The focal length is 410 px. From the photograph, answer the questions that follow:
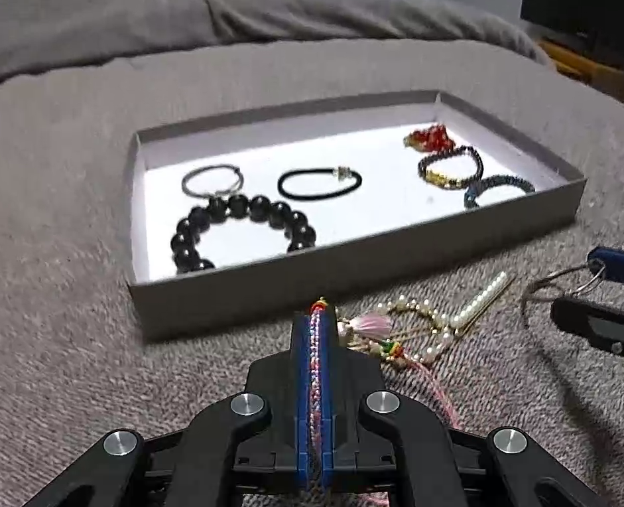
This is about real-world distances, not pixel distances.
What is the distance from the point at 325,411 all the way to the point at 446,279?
14.9 cm

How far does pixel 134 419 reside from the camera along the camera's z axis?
0.14 meters

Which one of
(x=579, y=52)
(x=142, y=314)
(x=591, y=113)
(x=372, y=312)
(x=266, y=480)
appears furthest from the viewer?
(x=579, y=52)

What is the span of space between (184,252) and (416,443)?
0.569ft

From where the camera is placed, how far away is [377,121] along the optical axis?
36.6 cm

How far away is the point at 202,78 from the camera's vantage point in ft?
1.71

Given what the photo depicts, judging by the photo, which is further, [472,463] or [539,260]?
[539,260]

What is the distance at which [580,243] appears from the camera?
0.24 meters

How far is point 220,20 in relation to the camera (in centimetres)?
67.3

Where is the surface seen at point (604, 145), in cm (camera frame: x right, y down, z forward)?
(32.9, -11.4, 36.1)

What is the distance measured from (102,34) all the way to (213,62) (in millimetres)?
282

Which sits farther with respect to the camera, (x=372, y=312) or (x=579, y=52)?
(x=579, y=52)

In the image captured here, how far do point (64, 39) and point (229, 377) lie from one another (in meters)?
0.80

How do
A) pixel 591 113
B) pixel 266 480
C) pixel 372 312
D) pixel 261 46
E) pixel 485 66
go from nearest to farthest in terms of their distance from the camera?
1. pixel 266 480
2. pixel 372 312
3. pixel 591 113
4. pixel 485 66
5. pixel 261 46

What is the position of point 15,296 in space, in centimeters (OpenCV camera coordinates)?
(-17.6, 2.9, 19.6)

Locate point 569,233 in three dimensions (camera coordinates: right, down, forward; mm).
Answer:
(180, -11, 245)

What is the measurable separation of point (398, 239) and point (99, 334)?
0.15 metres

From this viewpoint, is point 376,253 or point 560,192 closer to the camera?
point 376,253

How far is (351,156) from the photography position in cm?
32.6

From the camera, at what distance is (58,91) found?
513mm

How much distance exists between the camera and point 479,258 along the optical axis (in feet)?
0.73

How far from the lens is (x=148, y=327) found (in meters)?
0.17

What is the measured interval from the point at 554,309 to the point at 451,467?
0.447 ft
